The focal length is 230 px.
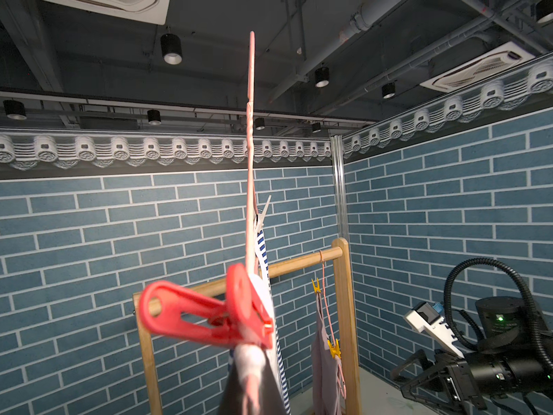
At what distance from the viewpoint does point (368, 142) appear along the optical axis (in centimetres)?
94.8

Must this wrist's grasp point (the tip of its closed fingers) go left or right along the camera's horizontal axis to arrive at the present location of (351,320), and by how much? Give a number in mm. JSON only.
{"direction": "right", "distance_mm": 216}

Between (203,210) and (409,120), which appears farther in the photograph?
(409,120)

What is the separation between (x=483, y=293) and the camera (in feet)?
2.372

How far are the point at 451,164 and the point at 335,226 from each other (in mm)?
433

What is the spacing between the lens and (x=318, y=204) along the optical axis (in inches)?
38.92

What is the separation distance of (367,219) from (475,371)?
25.14 inches

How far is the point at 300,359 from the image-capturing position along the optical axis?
3.019 feet

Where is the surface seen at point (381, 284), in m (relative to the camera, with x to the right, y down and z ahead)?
(0.412, 0.289, 0.963)

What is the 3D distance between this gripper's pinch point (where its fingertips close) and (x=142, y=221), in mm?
630

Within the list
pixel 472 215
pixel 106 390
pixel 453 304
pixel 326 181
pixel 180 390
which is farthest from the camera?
pixel 326 181

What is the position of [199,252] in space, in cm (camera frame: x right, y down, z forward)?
(-24.4, 13.4, 69.5)

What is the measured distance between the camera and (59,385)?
48.3 cm

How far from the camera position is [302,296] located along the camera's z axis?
932 mm

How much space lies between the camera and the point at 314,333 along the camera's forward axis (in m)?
0.965

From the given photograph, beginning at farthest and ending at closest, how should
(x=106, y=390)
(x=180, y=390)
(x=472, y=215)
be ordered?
(x=472, y=215), (x=180, y=390), (x=106, y=390)

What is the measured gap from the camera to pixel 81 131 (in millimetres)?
533

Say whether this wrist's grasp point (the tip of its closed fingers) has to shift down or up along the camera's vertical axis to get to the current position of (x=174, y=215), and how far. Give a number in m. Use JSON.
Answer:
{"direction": "up", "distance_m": 0.031}

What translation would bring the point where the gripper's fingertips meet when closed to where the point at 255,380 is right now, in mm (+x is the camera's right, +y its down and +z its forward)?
(4, -7, -24)

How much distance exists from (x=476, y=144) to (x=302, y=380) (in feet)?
3.103

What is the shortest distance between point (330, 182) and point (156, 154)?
2.277 feet

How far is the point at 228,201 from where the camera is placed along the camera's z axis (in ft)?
2.487

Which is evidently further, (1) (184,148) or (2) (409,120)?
(2) (409,120)

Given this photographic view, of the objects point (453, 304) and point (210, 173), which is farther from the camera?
point (453, 304)

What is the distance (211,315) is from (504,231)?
0.853 meters

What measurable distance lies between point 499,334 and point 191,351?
70.8 centimetres

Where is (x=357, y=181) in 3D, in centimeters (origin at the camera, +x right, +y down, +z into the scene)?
(32.4, -9.5, 100.3)
